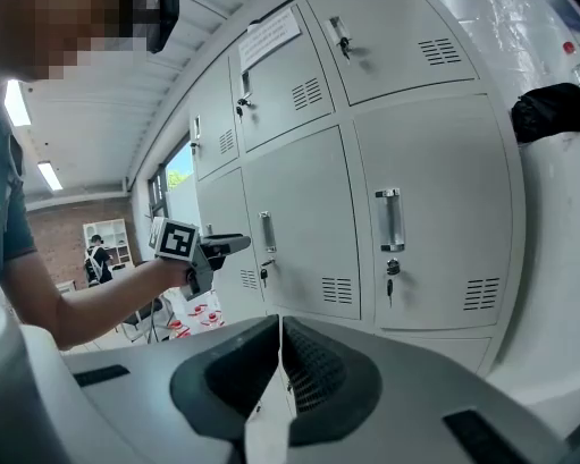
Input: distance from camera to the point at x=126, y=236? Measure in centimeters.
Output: 307.0 centimeters
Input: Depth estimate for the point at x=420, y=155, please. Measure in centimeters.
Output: 24.5 centimeters
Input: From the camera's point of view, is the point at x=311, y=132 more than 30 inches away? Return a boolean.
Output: false
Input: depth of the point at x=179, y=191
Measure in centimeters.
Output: 230.9 centimeters
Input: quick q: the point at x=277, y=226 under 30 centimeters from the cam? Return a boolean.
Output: false
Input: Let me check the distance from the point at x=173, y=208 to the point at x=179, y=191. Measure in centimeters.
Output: 41.7 centimeters
